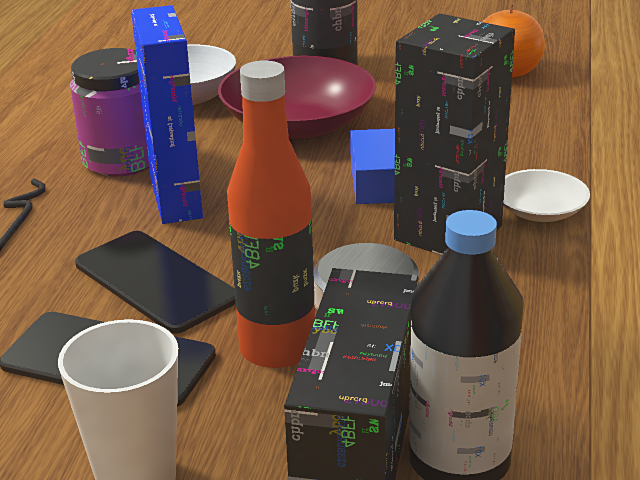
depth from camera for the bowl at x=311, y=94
roughly 127.2 cm

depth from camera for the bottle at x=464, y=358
roughly 69.8 cm

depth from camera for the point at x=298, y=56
roughly 128.0 cm

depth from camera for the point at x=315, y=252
roughly 101.0 cm

